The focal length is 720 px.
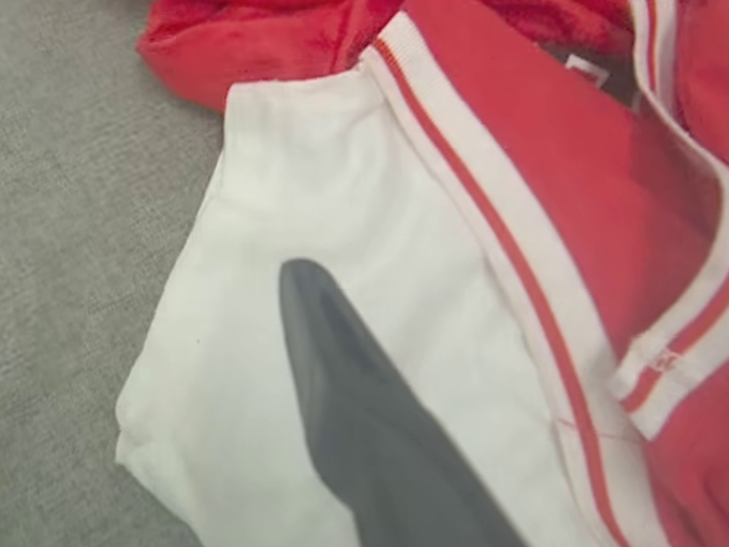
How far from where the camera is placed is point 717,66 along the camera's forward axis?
0.219 meters

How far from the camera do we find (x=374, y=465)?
7.7cm

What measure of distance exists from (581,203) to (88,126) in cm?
13.9

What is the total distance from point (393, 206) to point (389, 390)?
0.121 m

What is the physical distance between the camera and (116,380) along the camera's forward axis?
17.4 cm

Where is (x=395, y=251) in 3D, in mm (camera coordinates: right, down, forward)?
(7, -6, 198)

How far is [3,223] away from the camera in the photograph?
18.4cm

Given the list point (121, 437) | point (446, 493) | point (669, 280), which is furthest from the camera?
point (669, 280)

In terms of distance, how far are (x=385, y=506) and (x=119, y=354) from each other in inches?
4.71

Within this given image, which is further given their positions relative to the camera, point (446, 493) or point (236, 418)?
point (236, 418)

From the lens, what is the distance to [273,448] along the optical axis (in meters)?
0.172

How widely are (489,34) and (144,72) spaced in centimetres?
10.4

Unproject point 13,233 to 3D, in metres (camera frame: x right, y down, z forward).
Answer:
(-0.096, -0.011, 0.183)

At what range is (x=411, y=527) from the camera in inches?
2.81

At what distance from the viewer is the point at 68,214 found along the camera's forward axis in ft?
0.624

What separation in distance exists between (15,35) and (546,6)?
0.172m

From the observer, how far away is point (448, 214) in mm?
203

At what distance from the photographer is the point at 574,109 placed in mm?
215

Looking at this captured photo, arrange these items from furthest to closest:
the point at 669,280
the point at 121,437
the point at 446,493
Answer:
the point at 669,280 > the point at 121,437 > the point at 446,493

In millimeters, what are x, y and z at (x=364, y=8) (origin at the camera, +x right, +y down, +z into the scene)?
(0, -76, 208)

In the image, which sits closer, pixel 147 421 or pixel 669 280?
pixel 147 421

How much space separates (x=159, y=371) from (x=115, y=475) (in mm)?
27
